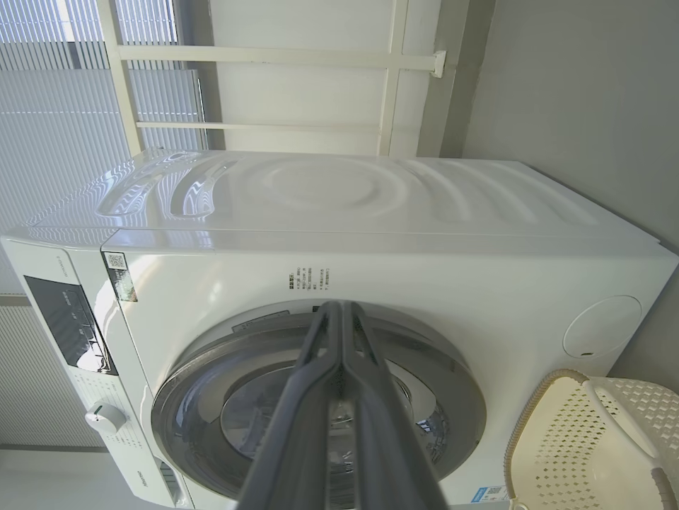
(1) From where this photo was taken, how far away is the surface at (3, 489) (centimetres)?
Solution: 158.5 cm
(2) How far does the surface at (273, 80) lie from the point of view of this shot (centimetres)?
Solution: 99.7 cm
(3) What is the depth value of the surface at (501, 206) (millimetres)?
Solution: 515 mm
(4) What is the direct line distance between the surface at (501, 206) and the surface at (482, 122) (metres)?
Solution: 0.490 m
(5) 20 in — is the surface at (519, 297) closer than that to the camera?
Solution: yes
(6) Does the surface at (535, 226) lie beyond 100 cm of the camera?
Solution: no
